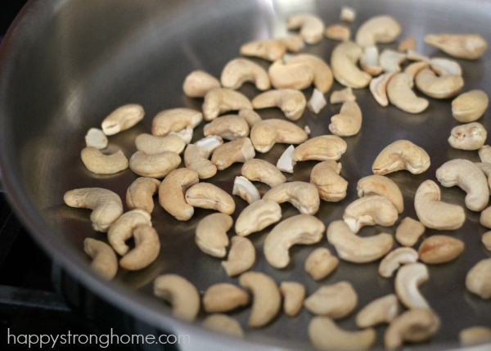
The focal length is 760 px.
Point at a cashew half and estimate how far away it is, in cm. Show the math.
Position in the image: (291, 237)
Edge pixels: (265, 256), (318, 219)
Size in the image = √((318 - 265)² + (256 - 219)²) = 65 px
Real size ≈ 2.5 cm
Distance = focal length · real size / size in the image = 760 · 2.5 / 65 = 29.2 cm
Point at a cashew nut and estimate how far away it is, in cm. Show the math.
Position in the image: (358, 244)
Edge pixels: (327, 236), (389, 250)
Size in the image = √((389 - 327)² + (250 - 236)²) = 64 px
Real size ≈ 2.5 cm
Distance = focal length · real size / size in the image = 760 · 2.5 / 64 = 29.7 cm
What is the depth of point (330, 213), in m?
0.318
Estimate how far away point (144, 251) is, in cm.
29.5
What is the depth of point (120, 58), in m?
0.395
